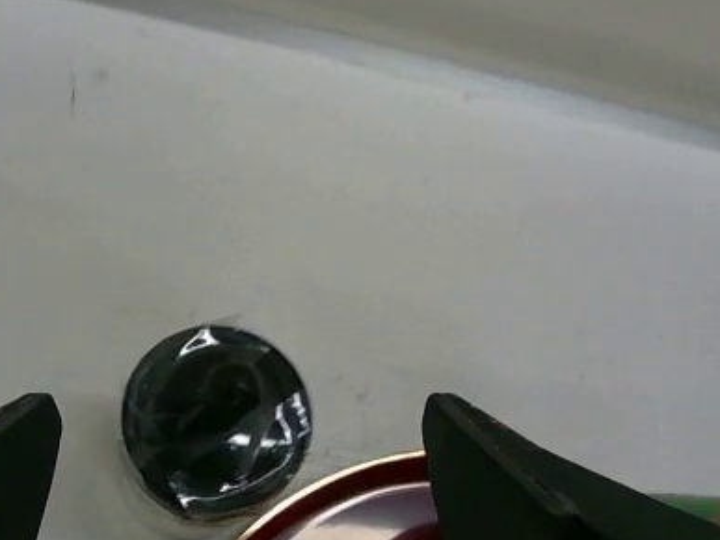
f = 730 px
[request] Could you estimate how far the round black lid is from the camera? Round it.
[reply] 23 centimetres
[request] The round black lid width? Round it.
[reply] 6 centimetres
